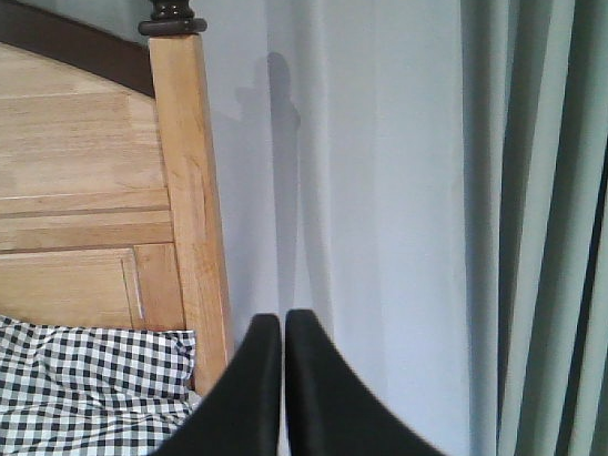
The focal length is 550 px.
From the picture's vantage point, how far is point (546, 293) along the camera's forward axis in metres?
1.10

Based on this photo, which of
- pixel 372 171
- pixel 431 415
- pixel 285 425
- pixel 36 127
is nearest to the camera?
pixel 285 425

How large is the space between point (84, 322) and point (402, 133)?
1.926 ft

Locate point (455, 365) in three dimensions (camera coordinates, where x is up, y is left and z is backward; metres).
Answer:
(-0.236, -0.260, -0.972)

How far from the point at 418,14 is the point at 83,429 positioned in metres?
0.75

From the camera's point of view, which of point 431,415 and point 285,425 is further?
point 431,415

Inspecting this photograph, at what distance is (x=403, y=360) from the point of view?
0.98 meters

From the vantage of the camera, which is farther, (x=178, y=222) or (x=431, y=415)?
(x=431, y=415)

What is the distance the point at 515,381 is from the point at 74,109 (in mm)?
944

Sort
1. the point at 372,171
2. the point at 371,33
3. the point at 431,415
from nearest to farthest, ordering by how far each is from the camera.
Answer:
the point at 371,33 → the point at 372,171 → the point at 431,415

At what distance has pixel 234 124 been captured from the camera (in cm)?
90.6

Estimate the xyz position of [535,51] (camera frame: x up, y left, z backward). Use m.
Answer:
(0.289, -0.378, -0.919)

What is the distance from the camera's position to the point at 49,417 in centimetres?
72.9

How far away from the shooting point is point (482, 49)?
35.90 inches

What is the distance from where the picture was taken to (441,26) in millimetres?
829

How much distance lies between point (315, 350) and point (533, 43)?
959 mm

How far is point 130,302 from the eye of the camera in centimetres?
85.8

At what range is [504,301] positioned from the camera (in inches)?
42.50

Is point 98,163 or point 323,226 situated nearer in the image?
point 98,163

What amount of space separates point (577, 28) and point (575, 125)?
0.533ft

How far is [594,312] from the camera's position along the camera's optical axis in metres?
1.06

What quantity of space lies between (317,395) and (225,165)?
2.813 ft

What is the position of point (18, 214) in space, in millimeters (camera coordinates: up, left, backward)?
(20, 426, -810)
